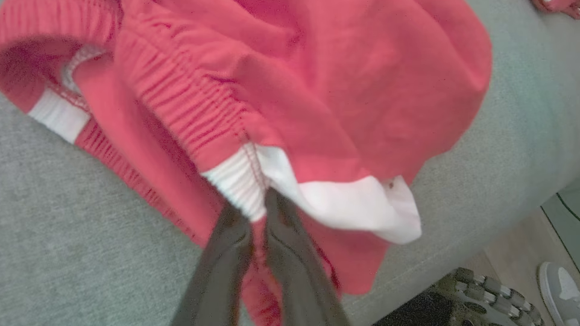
spatial distance the point at (379, 164) to the point at (502, 228) (centimetres) = 21
the point at (220, 95) observed depth (centimetres) = 9
the point at (91, 290) depth estimate (centimetres) = 10
